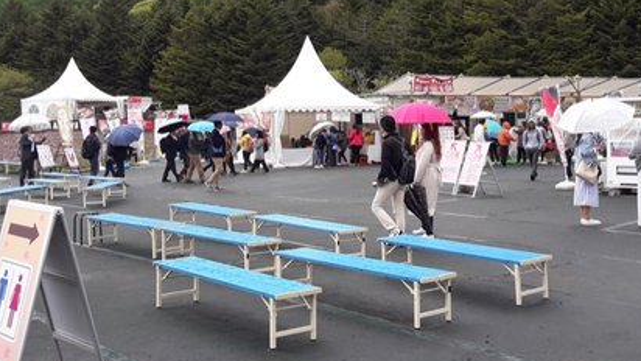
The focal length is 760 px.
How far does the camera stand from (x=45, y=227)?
179 inches

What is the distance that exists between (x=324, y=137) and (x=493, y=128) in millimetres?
6014

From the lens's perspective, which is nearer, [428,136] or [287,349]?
[287,349]

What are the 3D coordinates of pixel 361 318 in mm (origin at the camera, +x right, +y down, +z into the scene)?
(373, 1252, 7018)

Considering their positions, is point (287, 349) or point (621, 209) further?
point (621, 209)

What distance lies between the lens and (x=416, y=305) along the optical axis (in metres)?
6.57

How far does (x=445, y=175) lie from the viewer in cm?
1764

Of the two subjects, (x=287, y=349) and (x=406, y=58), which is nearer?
(x=287, y=349)

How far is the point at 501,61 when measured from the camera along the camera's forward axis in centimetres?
4953

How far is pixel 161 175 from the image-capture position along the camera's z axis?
24.7m

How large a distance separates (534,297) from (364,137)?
2135cm

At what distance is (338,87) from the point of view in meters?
28.2

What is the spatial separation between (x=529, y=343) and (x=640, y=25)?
42.6 m

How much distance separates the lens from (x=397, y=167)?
33.2 ft

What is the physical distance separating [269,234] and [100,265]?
3.12 metres

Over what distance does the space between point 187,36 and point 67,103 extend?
846 inches

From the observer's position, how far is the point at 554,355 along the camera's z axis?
19.4 feet

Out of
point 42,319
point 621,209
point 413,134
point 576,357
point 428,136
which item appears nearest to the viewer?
point 576,357

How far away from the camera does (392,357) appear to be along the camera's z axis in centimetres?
590

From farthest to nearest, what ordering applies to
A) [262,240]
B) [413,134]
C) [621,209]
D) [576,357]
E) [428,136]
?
[413,134]
[621,209]
[428,136]
[262,240]
[576,357]

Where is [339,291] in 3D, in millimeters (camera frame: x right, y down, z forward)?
(200, 1157, 8008)

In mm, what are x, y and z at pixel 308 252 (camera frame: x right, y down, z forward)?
(-124, 752, 7969)

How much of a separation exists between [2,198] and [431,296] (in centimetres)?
1340
